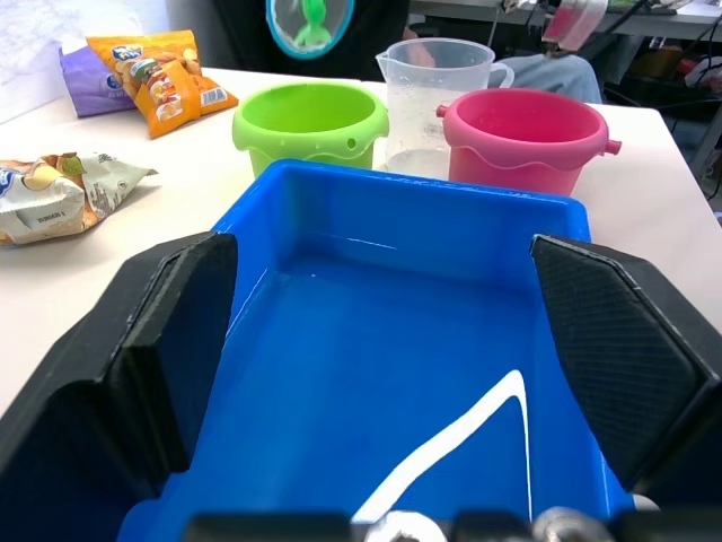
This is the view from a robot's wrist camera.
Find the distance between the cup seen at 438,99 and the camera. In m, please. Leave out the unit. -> 0.366
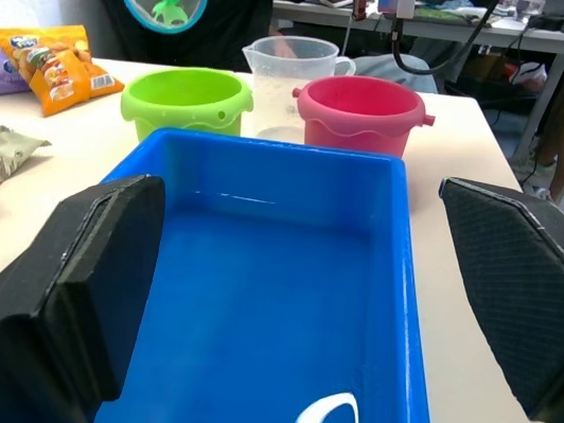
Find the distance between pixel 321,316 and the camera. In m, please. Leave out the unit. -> 0.250
